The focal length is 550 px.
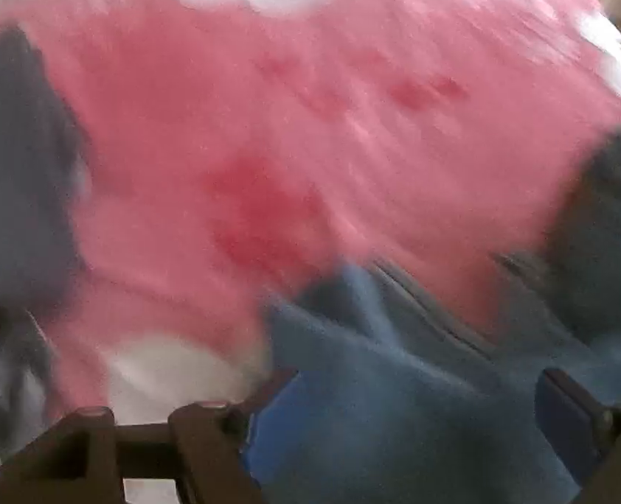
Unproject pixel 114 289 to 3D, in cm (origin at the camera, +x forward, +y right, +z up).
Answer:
(40.9, -15.1, -2.8)

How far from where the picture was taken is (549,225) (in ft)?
1.41

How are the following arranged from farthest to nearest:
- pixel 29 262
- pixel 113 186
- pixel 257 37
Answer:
pixel 257 37, pixel 113 186, pixel 29 262

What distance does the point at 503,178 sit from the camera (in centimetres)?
45.8

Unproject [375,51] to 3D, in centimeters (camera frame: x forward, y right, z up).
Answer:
(55.7, 6.2, 21.1)

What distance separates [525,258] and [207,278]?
0.798 ft

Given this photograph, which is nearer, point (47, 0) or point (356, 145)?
point (356, 145)

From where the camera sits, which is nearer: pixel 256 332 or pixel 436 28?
pixel 256 332

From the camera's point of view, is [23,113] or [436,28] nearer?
[23,113]

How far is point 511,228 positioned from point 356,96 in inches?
7.75

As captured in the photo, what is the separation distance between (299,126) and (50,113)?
224 millimetres

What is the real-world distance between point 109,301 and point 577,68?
52.7 cm

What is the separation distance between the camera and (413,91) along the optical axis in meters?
0.52

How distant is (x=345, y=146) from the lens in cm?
48.2

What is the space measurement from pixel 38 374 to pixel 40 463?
1.040ft

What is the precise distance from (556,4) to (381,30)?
25.1cm

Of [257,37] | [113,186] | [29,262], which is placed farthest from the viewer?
[257,37]

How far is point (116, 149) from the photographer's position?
1.611ft

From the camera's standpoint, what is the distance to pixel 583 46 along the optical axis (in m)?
0.57

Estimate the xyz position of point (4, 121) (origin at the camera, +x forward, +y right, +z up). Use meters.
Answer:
(0.367, -0.235, 0.095)

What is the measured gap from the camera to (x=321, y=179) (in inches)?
18.22

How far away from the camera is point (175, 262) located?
1.383 ft

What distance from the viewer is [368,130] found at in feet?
1.62
